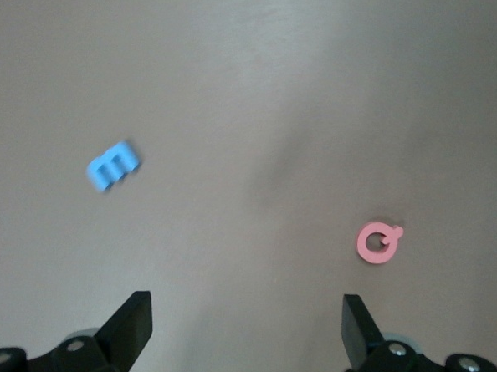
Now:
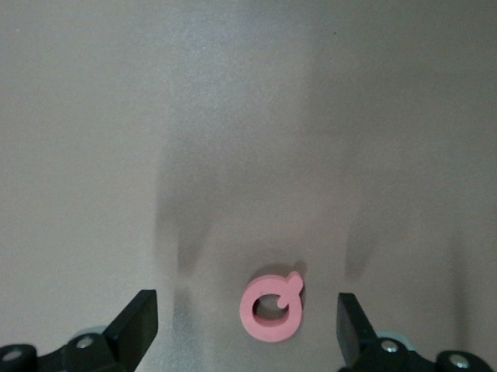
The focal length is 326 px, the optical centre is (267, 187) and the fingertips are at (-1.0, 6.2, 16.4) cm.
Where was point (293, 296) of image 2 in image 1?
[394, 238]
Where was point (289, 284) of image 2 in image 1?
[394, 231]
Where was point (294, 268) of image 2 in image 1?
[397, 223]
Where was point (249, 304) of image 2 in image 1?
[367, 235]
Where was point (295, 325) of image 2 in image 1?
[390, 255]
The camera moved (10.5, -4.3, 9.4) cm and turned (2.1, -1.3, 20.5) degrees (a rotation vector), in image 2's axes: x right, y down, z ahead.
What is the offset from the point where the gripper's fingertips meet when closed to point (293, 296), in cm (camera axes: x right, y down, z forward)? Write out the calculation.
Same point in image 1: (394, 238)
Lens distortion: small
Without the rotation = (394, 238) rotated by (-2.1, 1.3, -20.5) degrees = (415, 201)
Parallax in x = 415 - 293 = 122 px
Pixels from centre = 415 - 267 = 148 px
Depth = (focal length · move right - pixels from centre · move ahead) / parallax = (326 · 10.5 - 148 · 9.4) / 122 = (3423 - 1391.2) / 122 = 2031.8 / 122 = 16.7 cm
Right of the camera = (x - centre x) · depth / focal length = (293 - 267) · 16.7 / 326 = 1.3 cm
Down from the camera = (y - centre y) · depth / focal length = (296 - 187) · 16.7 / 326 = 5.6 cm
Offset = (right, down, depth) - fingertips = (1.3, 5.6, 16.7) - (-1.0, 6.2, 16.4) = (2.3, -0.6, 0.3) cm
Would the fingertips close on that exact spot? maybe
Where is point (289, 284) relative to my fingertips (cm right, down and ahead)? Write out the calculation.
Same point in image 1: (394, 231)
Lens distortion: small
Without the rotation = (394, 231) rotated by (-2.1, 1.3, -20.5) degrees = (412, 194)
Parallax in x = 412 - 289 = 123 px
Pixels from centre = 412 - 267 = 145 px
Depth = (focal length · move right - pixels from centre · move ahead) / parallax = (326 · 10.5 - 145 · 9.4) / 123 = (3423 - 1363) / 123 = 2060 / 123 = 16.7 cm
Right of the camera = (x - centre x) · depth / focal length = (289 - 267) · 16.7 / 326 = 1.1 cm
Down from the camera = (y - centre y) · depth / focal length = (284 - 187) · 16.7 / 326 = 5.0 cm
Offset = (right, down, depth) - fingertips = (1.1, 5.0, 16.7) - (-1.0, 6.2, 16.4) = (2.1, -1.2, 0.3) cm
Would the fingertips close on that exact spot? maybe
